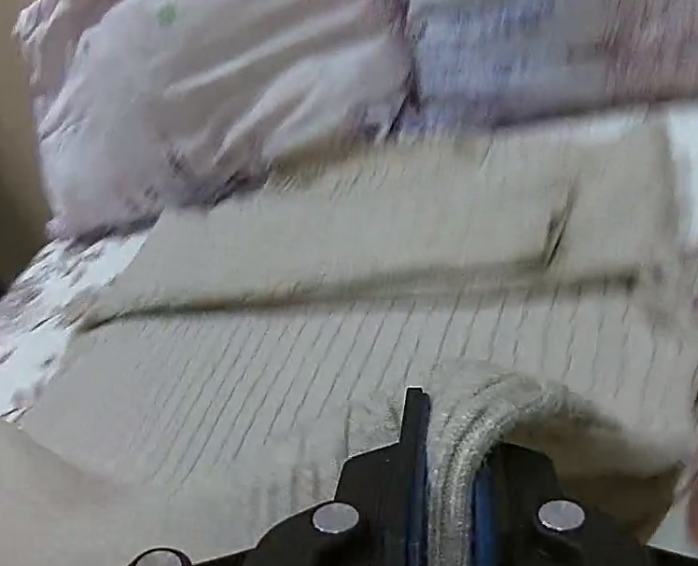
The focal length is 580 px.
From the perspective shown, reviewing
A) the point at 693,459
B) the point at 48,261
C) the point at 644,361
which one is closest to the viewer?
the point at 693,459

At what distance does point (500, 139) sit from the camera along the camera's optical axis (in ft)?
1.508

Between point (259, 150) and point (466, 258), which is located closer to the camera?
point (466, 258)

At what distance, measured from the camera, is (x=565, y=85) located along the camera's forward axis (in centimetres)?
43.2

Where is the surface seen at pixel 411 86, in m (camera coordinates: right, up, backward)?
(0.055, 0.185, -0.517)

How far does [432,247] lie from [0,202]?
1.068 metres

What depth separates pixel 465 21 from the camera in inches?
17.47

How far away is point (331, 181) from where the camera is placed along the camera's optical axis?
1.705 feet

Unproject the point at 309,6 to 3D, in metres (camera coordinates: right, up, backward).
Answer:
(-0.044, 0.251, -0.486)

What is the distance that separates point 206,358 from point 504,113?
0.317m

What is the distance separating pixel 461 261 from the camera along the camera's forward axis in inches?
13.20

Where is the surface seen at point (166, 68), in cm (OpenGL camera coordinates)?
(-18.9, 20.9, -52.8)

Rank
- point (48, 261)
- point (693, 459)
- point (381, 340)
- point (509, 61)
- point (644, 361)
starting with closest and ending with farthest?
point (693, 459) → point (644, 361) → point (381, 340) → point (509, 61) → point (48, 261)

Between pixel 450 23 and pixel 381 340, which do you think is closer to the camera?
pixel 381 340

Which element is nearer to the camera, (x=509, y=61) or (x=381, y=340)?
(x=381, y=340)

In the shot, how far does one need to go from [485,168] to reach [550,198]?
3.23 inches

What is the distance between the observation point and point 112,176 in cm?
62.3

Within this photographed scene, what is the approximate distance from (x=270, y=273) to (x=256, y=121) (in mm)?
185

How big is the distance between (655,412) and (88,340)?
0.445 m

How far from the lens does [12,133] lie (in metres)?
0.919

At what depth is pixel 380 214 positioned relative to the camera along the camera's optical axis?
0.430 meters

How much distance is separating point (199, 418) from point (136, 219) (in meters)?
0.428

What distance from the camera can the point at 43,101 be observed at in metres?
0.673
